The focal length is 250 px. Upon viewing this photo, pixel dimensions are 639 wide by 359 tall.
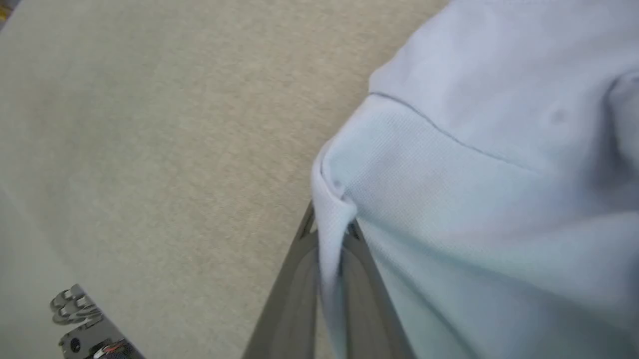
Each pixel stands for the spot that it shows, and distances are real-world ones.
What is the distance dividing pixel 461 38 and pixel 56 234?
294 mm

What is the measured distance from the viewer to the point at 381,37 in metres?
0.139

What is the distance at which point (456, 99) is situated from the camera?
10.3 centimetres

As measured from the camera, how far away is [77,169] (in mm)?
179

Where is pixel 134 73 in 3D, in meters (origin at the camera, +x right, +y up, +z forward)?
(-0.136, 0.078, 0.175)

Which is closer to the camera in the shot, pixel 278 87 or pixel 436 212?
pixel 436 212

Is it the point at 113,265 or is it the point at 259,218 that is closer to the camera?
the point at 259,218

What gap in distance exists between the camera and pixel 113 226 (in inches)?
6.39

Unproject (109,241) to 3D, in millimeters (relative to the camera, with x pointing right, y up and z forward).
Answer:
(-142, -43, 162)

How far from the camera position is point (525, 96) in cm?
10.1

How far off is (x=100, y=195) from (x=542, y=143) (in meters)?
0.259

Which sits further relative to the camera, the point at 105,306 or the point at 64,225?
the point at 64,225

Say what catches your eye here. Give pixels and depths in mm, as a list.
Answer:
- garment (474, 175): 101 mm

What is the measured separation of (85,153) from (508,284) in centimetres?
27.3

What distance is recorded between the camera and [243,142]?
14.5cm

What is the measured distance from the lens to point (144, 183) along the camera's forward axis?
160 millimetres

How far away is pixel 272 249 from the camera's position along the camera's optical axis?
13.3cm

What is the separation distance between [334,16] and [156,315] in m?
0.211
